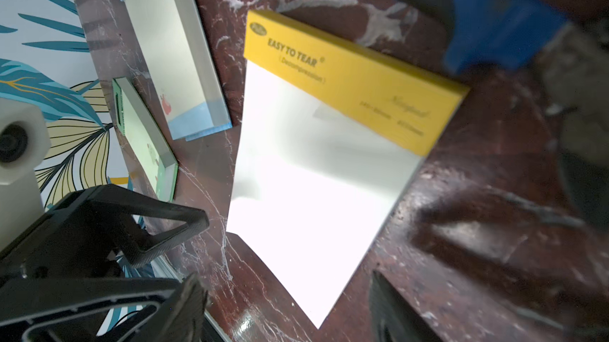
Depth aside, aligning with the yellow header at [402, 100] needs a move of 36 mm to the right and 67 mm up.
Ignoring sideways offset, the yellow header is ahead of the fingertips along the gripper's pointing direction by 11 mm.
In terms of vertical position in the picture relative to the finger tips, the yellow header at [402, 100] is further up.
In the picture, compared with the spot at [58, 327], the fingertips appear higher.
